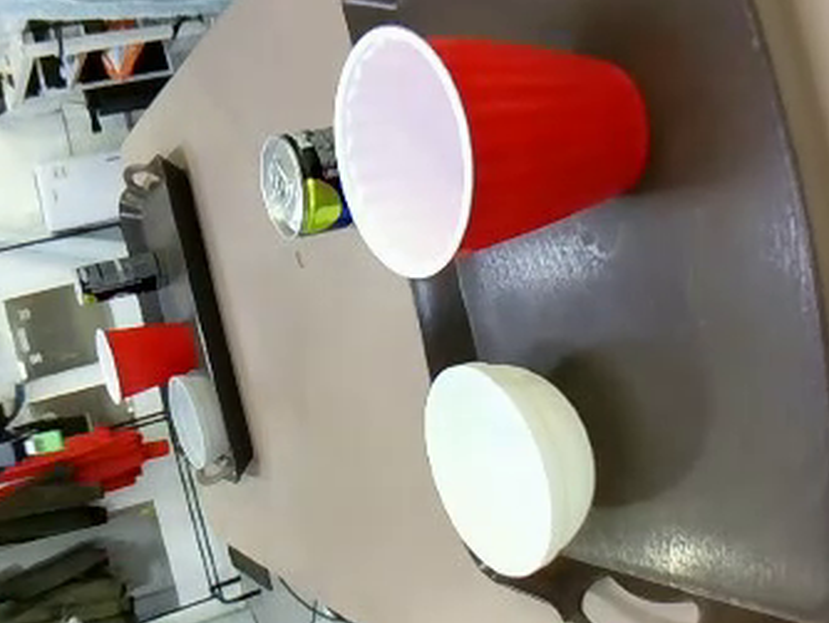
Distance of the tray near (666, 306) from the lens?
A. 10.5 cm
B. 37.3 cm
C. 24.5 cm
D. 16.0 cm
B. 37.3 cm
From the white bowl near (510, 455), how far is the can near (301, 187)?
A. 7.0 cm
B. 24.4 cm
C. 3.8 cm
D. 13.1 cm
B. 24.4 cm
